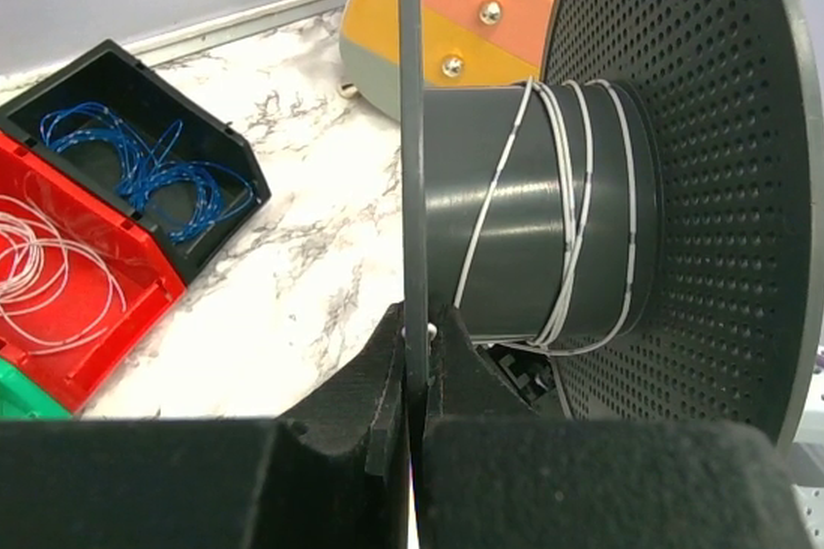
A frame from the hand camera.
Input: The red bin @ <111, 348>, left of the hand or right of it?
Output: Going by the photo, left.
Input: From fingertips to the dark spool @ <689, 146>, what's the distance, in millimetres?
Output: 77 millimetres in a straight line.
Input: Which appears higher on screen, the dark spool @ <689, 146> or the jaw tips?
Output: In the shot, the dark spool @ <689, 146> appears higher than the jaw tips.
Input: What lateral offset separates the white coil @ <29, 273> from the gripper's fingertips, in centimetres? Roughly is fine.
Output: Just about 33 centimetres to the left.
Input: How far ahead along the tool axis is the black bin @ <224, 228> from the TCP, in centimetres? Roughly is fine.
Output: The black bin @ <224, 228>: 26 centimetres.
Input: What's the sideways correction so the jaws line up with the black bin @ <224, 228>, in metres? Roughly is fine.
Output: It's 0.19 metres to the left.
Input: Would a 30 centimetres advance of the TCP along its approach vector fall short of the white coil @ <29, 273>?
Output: No.
